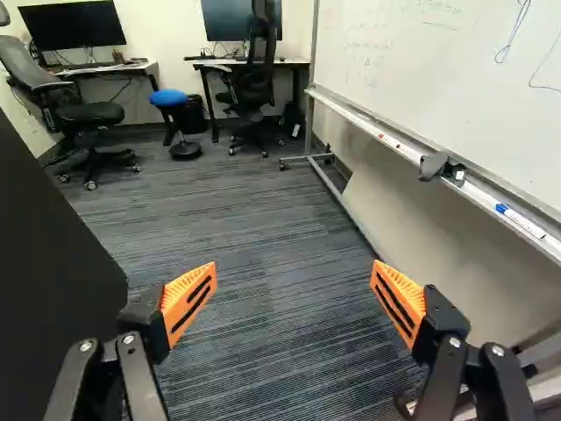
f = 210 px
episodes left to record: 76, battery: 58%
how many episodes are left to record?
76 episodes
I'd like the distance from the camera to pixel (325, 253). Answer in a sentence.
It's 1250 mm away.
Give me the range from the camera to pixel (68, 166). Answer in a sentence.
That's 2013 mm.
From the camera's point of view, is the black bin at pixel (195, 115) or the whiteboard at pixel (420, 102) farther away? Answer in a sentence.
The black bin lies farther out.
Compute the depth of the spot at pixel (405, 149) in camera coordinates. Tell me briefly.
Somewhere near 794 mm.
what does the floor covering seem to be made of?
it looks like carpet.
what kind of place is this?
an office with desks and chairs
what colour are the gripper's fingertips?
they're bright orange.
